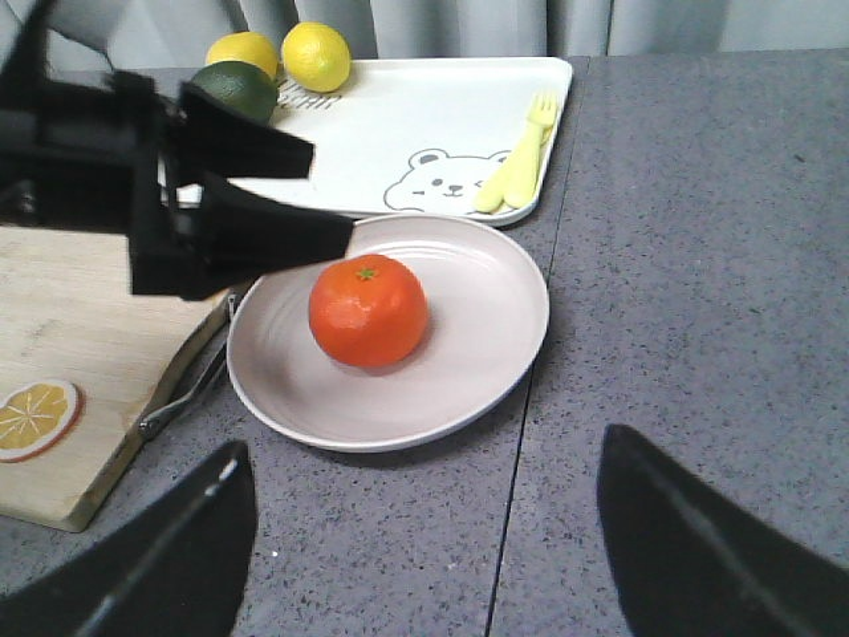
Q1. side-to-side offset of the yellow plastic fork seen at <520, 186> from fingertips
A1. right 7.1 cm

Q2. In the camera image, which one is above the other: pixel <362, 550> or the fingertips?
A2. the fingertips

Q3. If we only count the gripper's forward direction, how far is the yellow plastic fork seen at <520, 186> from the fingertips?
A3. 40.2 cm

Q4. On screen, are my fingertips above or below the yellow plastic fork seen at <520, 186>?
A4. below

